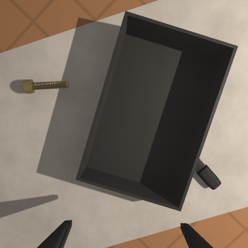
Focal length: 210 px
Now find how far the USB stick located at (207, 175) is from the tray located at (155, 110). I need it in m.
0.09

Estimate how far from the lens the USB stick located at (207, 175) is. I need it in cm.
24

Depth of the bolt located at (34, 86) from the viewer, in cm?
23

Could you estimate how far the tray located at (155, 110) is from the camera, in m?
0.24

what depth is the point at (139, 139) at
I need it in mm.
244

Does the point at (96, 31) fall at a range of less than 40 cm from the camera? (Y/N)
Y

